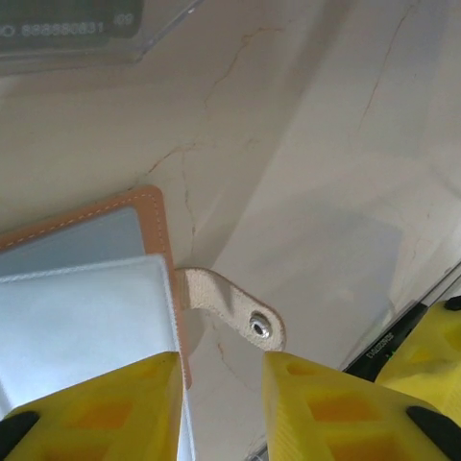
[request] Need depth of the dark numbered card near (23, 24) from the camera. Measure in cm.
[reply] 8.7 cm.
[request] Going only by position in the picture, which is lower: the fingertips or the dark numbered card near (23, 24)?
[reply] The fingertips.
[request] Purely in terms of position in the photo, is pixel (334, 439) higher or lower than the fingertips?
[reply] Lower.
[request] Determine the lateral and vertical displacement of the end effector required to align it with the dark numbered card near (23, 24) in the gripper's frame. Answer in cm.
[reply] 4.6 cm left, then 7.7 cm up.
